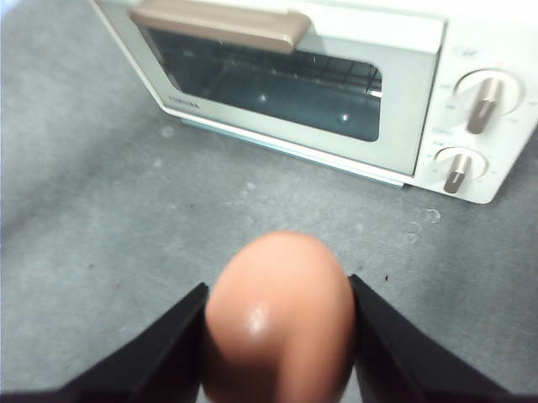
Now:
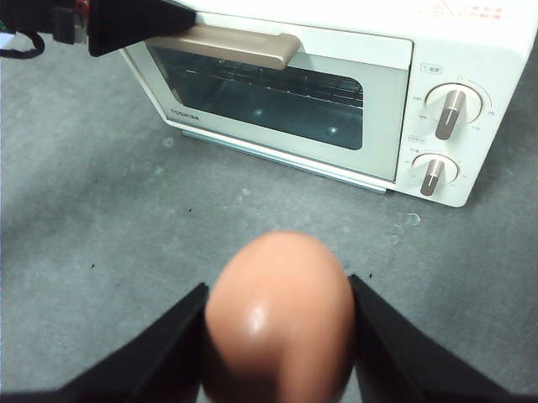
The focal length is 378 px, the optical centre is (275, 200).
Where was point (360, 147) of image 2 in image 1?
[376, 138]
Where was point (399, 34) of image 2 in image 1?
[428, 13]
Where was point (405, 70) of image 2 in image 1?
[433, 54]
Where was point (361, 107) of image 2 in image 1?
[378, 94]
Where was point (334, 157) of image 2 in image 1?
[347, 149]
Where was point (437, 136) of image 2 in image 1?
[467, 130]
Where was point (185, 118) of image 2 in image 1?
[184, 106]
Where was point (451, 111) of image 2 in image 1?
[487, 102]
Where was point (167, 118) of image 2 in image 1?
[165, 106]
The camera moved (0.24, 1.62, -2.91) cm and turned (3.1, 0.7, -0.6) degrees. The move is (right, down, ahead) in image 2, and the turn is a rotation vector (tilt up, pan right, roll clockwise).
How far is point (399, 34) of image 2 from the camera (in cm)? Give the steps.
Match in image 1: (428, 13)
Lens distortion: small
Without the rotation = (428, 13) rotated by (-3.1, -0.7, 0.6) degrees = (421, 40)
Shift in x = 421 − 399 = 22 px
Pixels from centre = 421 − 275 = 146 px
Depth = (focal length × move right − pixels from centre × move ahead) / shift = (378 × 0.24 − 146 × (-2.91)) / 22 = (90.72 − (-424.86)) / 22 = 515.58 / 22 = 23.4 cm
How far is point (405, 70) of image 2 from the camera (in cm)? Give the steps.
Match in image 1: (433, 54)
Lens distortion: small
Without the rotation = (433, 54) rotated by (-3.1, -0.7, 0.6) degrees = (426, 79)
Shift in x = 426 − 405 = 21 px
Pixels from centre = 426 − 275 = 151 px
Depth = (focal length × move right − pixels from centre × move ahead) / shift = (378 × 0.24 − 151 × (-2.91)) / 21 = (90.72 − (-439.41)) / 21 = 530.13 / 21 = 25.2 cm
